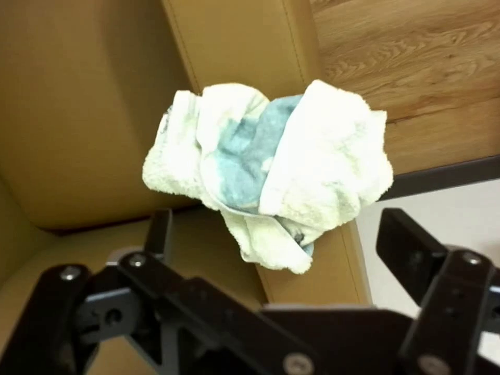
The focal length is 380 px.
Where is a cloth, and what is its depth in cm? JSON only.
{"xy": [279, 162], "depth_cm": 30.6}
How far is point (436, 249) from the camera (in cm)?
12.7
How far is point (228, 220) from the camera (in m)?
0.37
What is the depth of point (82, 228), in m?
0.87
